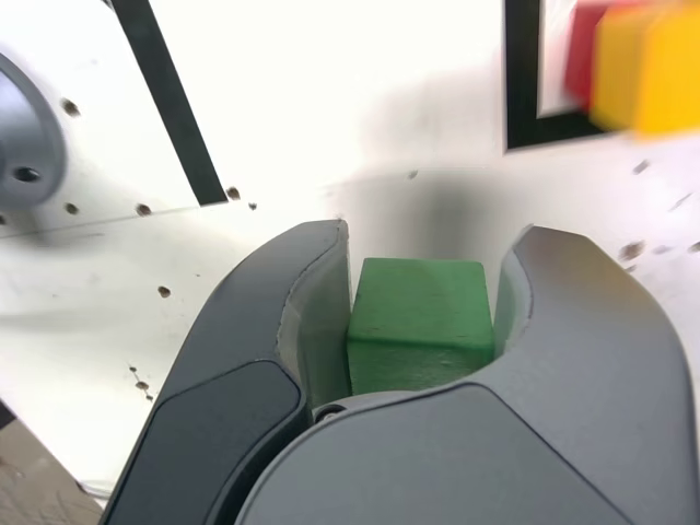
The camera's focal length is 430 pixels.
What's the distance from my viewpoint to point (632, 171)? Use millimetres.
The distance between the lens and point (632, 171) is 238 millimetres.
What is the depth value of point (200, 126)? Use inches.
The camera is separated from point (200, 126) by 9.7 inches.
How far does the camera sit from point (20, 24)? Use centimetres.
In camera coordinates, point (20, 24) has a depth of 22.5 centimetres.
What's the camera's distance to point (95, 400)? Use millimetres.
The camera is separated from point (95, 400) by 399 millimetres.
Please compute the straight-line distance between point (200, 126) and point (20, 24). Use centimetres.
Between point (200, 126) and point (20, 24), the distance is 10.3 centimetres.
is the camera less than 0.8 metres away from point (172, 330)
Yes
